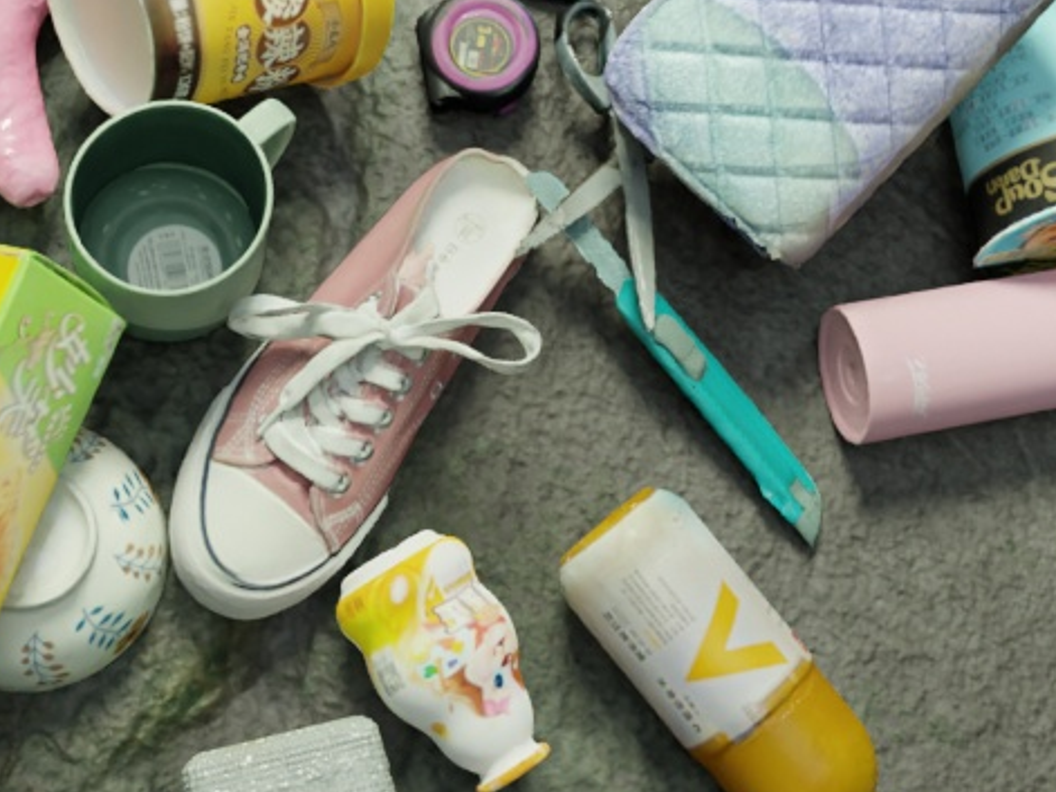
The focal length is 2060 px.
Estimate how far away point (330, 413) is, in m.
0.847
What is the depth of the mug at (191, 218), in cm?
88.4
